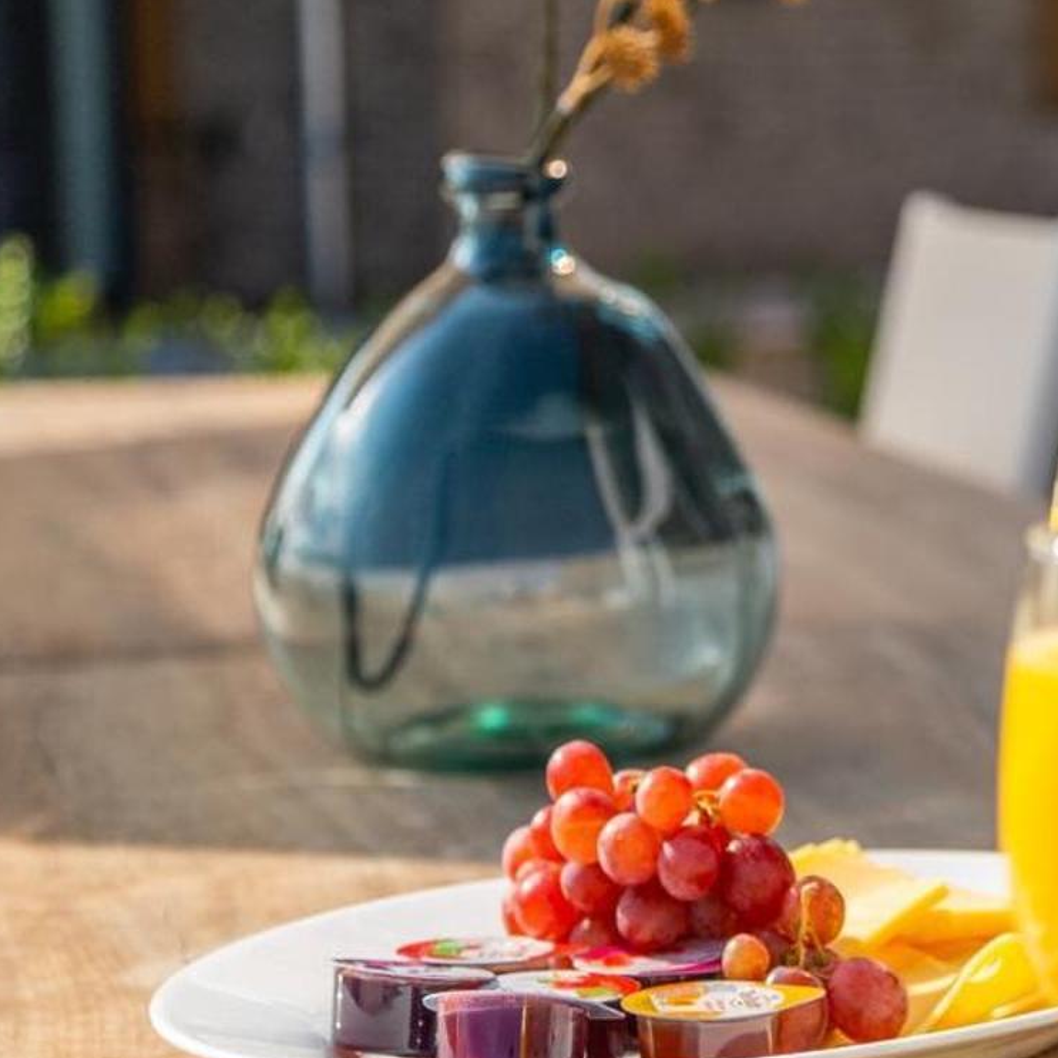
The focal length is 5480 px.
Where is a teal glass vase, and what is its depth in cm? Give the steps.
Pixel: (516, 516)
Edge pixels: (510, 766), (521, 163)
Apparent span = √((521 - 510)² + (766 - 163)²) = 603 px
True span ≈ 19.8 cm
Depth = focal length × true span / apparent span = 5480 × 19.8 / 603 = 179.9 cm
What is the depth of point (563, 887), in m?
1.40
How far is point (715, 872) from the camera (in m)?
1.38
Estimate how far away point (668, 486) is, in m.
1.81
